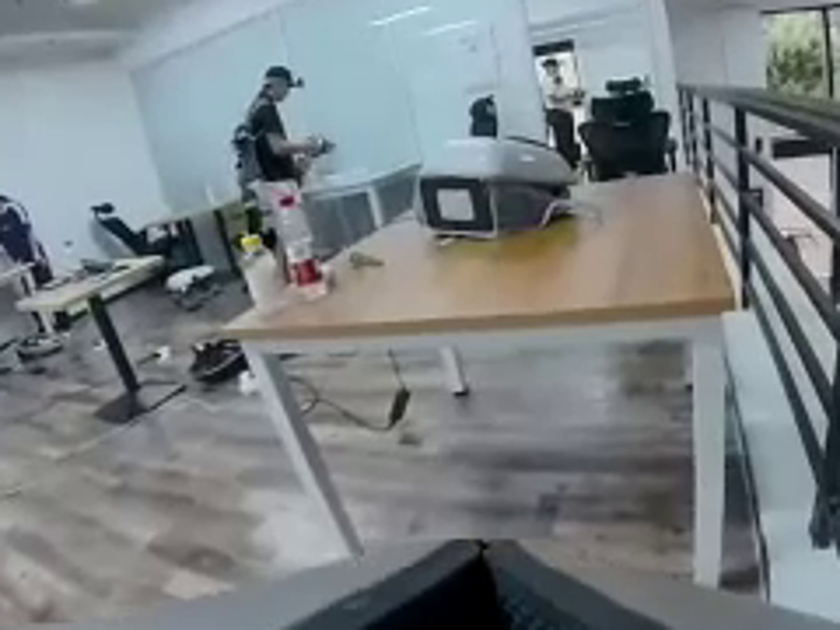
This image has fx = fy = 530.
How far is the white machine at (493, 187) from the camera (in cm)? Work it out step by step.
Physical size ≈ 39.3 cm
Edges: (418, 187), (568, 187)
Apparent size = 568 − 418 = 150 px
Depth = focal length × physical size ÷ apparent size = 530 × 39.3 ÷ 150 = 138.9 cm
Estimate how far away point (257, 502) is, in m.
1.684
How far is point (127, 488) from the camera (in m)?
1.869
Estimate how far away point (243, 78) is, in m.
4.710
